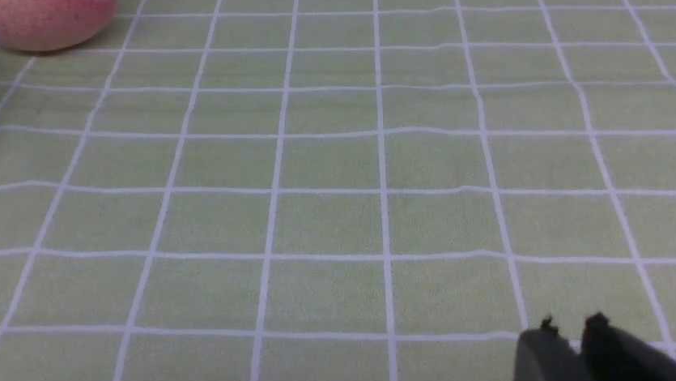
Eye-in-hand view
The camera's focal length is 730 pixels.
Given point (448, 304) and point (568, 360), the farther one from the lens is point (448, 304).
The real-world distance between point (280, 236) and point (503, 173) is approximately 10 centimeters.
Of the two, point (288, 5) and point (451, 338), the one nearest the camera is point (451, 338).
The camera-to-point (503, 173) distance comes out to 33 centimeters.
